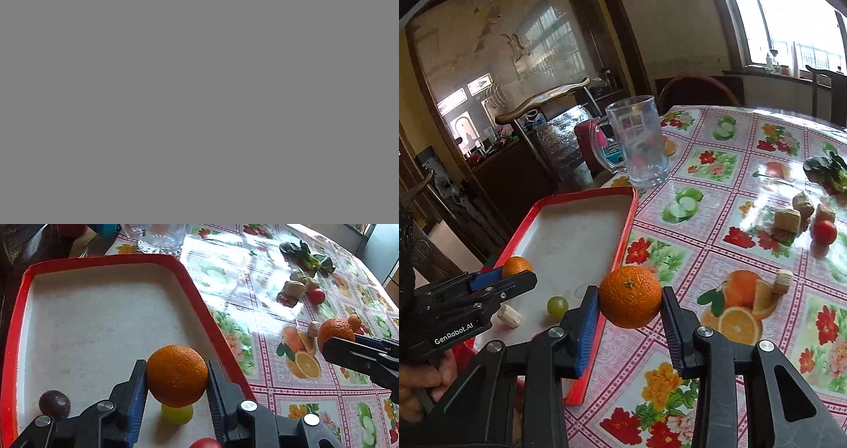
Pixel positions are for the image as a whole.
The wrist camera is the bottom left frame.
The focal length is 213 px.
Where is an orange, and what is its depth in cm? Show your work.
Location: (177, 376)
Opposite edges: (147, 376), (207, 376)
Size in pixels = 207 − 147 = 60 px
Physical size ≈ 3.1 cm
Distance = focal length × physical size ÷ size in pixels = 213 × 3.1 ÷ 60 = 11.0 cm
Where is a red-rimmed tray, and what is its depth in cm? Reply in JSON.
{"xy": [14, 347], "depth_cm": 15.7}
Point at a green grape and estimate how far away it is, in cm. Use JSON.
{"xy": [176, 414], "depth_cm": 15.2}
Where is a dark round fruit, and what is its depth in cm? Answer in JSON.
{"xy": [54, 404], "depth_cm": 13.4}
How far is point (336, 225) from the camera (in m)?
1.345
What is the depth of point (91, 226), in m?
0.367
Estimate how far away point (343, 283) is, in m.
0.445
